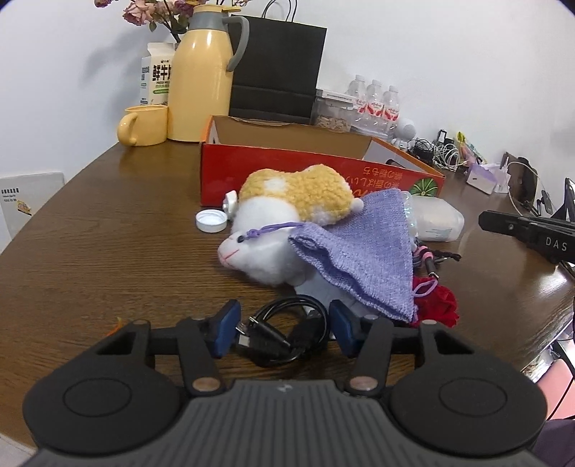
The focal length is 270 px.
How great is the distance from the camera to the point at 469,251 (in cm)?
31.0

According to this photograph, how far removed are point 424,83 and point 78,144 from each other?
1207 millimetres

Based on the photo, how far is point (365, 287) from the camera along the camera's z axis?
0.485 feet

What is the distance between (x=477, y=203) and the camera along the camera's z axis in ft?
1.803

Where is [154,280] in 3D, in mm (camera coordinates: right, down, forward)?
(-98, 30, 182)

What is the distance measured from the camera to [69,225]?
0.215m

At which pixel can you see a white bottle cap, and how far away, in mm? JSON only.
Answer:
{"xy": [211, 220], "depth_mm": 249}

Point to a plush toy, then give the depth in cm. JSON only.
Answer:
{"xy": [280, 216], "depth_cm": 19.7}

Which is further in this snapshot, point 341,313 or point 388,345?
point 341,313

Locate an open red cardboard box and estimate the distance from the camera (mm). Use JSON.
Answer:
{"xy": [263, 157], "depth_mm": 261}

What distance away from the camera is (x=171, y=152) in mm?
444

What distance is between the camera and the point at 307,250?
0.511 feet

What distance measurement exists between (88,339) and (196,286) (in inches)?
3.49

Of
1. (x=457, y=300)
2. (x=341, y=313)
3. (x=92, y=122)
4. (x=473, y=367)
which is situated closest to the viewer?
(x=473, y=367)

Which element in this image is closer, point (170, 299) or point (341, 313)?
point (341, 313)

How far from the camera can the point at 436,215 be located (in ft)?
0.951

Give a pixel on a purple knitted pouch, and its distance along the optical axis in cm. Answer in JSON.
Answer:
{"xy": [363, 259], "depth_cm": 16.3}

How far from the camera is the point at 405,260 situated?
187mm

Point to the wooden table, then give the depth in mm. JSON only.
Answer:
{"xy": [108, 244], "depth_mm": 204}

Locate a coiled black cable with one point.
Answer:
(284, 334)

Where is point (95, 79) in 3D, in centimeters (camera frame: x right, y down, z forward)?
(-58.5, -49.1, 55.3)

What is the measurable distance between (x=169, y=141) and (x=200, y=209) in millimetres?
331

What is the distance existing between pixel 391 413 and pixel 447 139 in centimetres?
106.3
